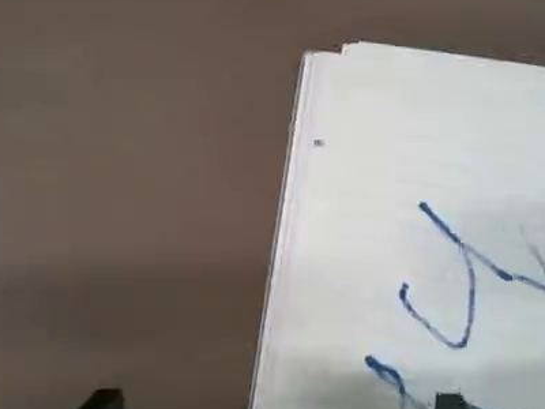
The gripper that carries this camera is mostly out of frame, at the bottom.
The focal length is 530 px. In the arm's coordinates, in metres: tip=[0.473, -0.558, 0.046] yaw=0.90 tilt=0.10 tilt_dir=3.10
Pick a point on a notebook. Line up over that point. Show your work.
Notebook: pixel (508, 235)
Where the gripper would land: (298, 355)
Offset right in the picture ≈ 0.077 m
Offset up in the picture ≈ 0.047 m
Picture right, in the arm's axes = (cos(yaw), sin(yaw)) = (cos(0.90), sin(0.90)) = (0.622, 0.783)
Picture up, in the arm's axes = (-sin(yaw), cos(yaw)) = (-0.783, 0.622)
Move = offset right × picture right + offset up × picture up = 0.077 × (0.622, 0.783) + 0.047 × (-0.783, 0.622) = (0.011, 0.090) m
New position = tip + move = (0.473, -0.558) + (0.011, 0.090) = (0.484, -0.468) m
Length of the move = √(0.011² + 0.090²) = 0.091 m
Lined up before moving (within 0.02 m)? 0.091 ≥ 0.02, so no
